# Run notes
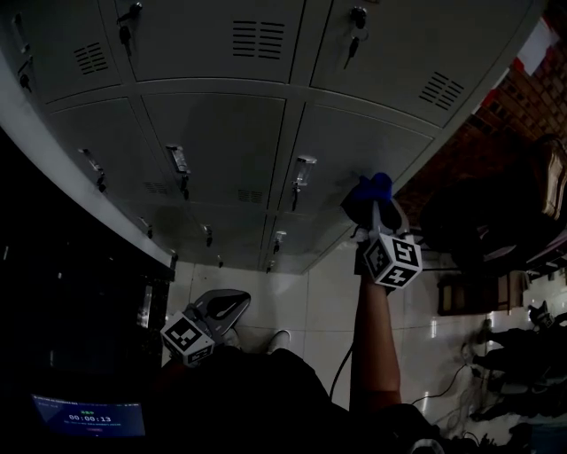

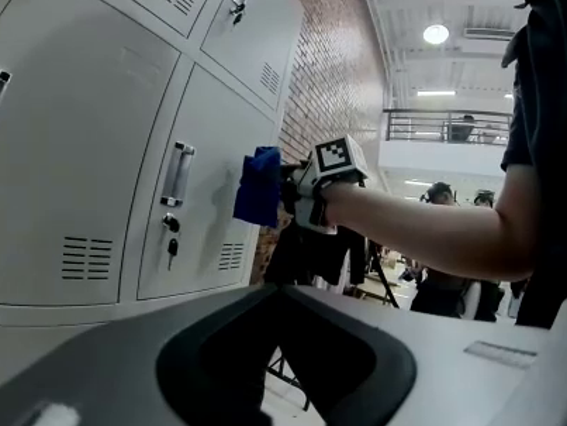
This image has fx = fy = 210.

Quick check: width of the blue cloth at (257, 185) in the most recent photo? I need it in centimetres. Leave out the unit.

8.1

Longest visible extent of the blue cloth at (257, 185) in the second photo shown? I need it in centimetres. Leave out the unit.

15.5

